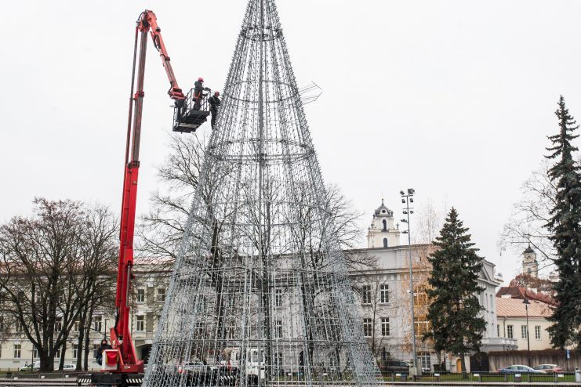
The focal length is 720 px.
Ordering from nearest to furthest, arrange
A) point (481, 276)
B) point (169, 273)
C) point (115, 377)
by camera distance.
1. point (115, 377)
2. point (169, 273)
3. point (481, 276)

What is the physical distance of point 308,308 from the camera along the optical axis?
13871 millimetres

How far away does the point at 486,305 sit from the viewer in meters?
72.1

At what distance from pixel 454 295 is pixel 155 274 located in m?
17.8

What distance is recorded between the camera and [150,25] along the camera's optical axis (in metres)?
21.8

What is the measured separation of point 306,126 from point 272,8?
2810mm

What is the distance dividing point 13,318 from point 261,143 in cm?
3445

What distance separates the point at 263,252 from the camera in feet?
46.5

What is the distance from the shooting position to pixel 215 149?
1505 centimetres

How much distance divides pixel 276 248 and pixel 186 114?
6470 mm

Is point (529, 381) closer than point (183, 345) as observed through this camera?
No

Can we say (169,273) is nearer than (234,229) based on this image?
No

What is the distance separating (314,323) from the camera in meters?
13.8

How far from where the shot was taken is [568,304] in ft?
116

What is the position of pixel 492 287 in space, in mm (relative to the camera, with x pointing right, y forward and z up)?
(21205, 75553, -9823)

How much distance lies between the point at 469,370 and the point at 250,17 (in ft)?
122

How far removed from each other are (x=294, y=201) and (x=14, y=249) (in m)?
31.3

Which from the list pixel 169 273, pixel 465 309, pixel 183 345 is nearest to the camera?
pixel 183 345

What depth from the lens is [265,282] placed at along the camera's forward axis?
1417cm

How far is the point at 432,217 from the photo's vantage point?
4735cm

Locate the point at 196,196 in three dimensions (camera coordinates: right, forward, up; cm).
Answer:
(-194, 1485, -6)

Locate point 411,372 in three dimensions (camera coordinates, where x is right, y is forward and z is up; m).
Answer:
(6.63, 39.59, -9.84)

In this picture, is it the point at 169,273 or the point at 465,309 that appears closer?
the point at 169,273
